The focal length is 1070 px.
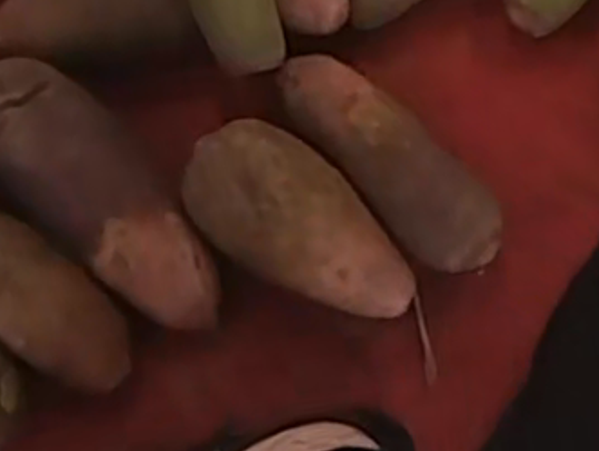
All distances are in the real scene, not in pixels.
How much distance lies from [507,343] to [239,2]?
0.276 meters

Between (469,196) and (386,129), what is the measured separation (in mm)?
66

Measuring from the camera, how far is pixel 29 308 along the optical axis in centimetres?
64.4

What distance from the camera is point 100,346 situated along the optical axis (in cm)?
65.4

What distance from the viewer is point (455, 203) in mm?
664

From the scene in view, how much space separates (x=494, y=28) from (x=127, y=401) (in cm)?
35.3

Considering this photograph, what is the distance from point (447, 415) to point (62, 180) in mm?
288

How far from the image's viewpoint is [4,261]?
64.2 cm

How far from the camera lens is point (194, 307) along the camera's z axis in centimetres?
67.0

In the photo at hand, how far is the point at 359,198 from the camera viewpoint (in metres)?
0.668

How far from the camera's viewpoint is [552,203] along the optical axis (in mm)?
699

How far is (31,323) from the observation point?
64.7 centimetres

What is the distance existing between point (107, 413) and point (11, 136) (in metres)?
0.183

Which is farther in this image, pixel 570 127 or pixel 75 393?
pixel 570 127

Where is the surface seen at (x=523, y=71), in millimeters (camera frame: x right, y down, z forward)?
(156, -105, 751)

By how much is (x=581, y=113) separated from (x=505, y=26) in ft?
0.262

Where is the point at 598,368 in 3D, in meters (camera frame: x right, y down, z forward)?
(0.105, 0.050, 0.372)

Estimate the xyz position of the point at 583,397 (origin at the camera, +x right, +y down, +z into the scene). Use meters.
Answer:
(0.099, 0.060, 0.367)

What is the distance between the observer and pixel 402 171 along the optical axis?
66.9 cm
